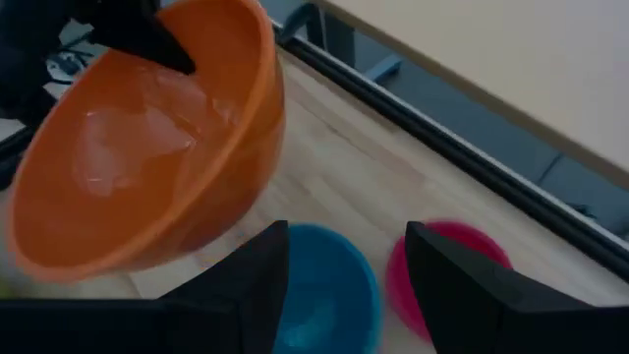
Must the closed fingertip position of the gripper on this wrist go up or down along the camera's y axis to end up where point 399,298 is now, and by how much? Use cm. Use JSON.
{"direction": "down", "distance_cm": 9.1}

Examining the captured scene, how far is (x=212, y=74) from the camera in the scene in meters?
0.278

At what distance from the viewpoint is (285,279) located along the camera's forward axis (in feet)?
0.320

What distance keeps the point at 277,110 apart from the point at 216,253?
26.0cm

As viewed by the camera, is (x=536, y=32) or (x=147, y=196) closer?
(x=147, y=196)

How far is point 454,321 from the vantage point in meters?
0.075

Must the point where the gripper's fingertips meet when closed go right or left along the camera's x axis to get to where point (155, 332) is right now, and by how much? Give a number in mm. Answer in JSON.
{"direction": "left", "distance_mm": 29}

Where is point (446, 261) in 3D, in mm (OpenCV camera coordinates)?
(31, 20, 78)

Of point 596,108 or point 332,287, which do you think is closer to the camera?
point 332,287

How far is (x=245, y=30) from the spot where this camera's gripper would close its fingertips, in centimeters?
19.1

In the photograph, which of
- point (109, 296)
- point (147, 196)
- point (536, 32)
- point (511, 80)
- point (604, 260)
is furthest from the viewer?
point (536, 32)

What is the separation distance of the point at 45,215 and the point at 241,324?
0.238 metres

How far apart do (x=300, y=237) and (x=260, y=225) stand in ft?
0.291

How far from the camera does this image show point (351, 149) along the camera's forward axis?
1.428 feet

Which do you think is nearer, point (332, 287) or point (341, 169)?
point (332, 287)

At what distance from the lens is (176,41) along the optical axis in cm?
27.0

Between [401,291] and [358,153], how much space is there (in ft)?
0.628

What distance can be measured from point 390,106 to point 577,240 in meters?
0.268

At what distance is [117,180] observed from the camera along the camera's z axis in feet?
0.869

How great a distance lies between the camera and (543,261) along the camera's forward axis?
0.336 metres

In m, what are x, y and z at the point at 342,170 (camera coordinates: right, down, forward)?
(0.032, -0.011, 0.421)

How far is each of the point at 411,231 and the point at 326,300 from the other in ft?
0.860

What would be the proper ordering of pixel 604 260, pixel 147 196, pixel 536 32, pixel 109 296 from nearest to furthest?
pixel 147 196
pixel 604 260
pixel 109 296
pixel 536 32

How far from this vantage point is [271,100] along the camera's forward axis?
6.69 inches

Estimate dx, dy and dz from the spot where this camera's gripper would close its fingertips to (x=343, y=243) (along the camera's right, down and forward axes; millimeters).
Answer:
(14, 43, 197)

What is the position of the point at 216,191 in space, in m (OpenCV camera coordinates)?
(-0.049, 0.006, 0.154)

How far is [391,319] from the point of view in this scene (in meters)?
0.327
